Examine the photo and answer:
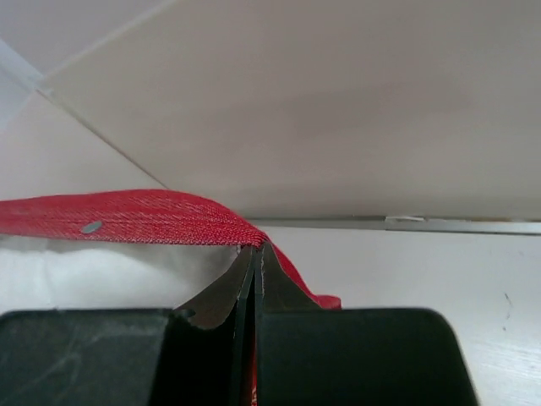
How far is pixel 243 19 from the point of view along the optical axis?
446 millimetres

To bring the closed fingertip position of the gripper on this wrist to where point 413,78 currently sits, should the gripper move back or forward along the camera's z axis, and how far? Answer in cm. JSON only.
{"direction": "forward", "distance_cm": 29.1}

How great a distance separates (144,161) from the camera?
2.939 ft

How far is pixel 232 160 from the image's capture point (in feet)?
2.47

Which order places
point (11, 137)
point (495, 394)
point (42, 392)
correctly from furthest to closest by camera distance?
point (11, 137)
point (495, 394)
point (42, 392)

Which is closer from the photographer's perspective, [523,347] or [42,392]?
[42,392]

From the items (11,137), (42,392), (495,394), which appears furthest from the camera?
(11,137)

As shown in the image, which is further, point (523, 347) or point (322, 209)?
point (322, 209)

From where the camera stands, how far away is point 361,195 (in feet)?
2.33

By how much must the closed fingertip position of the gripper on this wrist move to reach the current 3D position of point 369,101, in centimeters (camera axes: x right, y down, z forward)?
(15.1, -17.4, 34.6)

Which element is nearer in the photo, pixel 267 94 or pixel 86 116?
pixel 267 94

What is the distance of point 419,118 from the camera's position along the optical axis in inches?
19.44

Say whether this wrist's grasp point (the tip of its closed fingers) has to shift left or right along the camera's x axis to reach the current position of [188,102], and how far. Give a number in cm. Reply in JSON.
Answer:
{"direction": "left", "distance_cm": 15.2}

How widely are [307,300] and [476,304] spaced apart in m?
0.60

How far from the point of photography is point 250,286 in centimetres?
9.4

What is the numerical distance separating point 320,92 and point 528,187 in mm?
373

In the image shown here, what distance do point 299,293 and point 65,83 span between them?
0.81 metres

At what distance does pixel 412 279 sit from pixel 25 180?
837 mm

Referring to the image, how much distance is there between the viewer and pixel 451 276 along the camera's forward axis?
0.60m

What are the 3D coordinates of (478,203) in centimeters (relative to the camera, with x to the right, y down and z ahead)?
(38.0, -0.4, 60.8)

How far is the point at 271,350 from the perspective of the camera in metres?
0.03

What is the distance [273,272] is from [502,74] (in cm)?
44.4

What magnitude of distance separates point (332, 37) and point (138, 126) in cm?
50.7

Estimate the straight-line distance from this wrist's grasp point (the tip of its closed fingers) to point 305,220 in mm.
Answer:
721

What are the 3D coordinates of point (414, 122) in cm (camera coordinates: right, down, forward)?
(21.5, -12.6, 50.2)

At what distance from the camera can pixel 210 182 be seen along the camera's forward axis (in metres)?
0.88

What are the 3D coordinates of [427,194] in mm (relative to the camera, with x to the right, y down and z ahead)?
(298, -20, 639)
